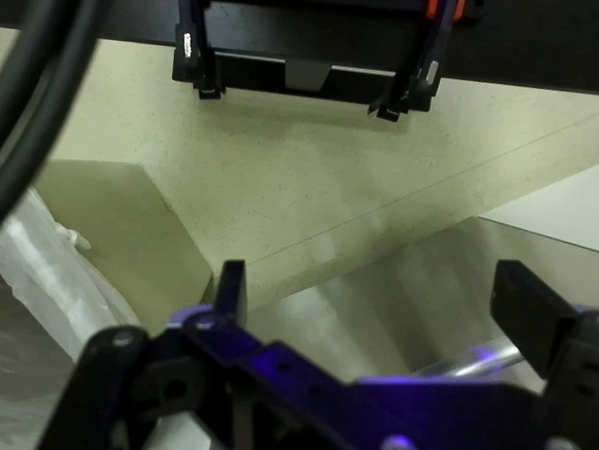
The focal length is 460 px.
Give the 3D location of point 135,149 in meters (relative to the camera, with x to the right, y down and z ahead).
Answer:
(-0.422, -0.194, 1.163)

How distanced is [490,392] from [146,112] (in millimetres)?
1186

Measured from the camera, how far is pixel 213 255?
3.984 feet

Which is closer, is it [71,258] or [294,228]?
[71,258]

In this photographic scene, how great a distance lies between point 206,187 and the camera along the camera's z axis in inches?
46.79

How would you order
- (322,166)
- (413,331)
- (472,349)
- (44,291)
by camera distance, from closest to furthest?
(472,349) → (44,291) → (413,331) → (322,166)

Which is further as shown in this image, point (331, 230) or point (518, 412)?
point (331, 230)

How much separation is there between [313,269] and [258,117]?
427 mm

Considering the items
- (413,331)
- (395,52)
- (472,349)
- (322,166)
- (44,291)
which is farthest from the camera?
(322,166)

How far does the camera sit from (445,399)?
0.092 meters

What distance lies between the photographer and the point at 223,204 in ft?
3.930

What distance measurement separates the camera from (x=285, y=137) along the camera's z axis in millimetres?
1184

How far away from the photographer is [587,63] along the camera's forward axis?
0.419 meters

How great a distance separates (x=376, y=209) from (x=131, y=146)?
2.163 ft

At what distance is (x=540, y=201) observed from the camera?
1.070 metres

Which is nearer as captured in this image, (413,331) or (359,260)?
(413,331)

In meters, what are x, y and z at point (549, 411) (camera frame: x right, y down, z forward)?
(0.042, 0.031, 0.078)

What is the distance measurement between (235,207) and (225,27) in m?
0.812

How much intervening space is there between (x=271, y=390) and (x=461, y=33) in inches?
16.05

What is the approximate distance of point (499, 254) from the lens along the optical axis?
853mm

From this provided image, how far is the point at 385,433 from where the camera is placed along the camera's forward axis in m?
0.072

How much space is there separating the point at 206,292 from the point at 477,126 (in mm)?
831

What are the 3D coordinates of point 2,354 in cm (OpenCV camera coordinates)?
(-53.2, 23.2, 80.0)
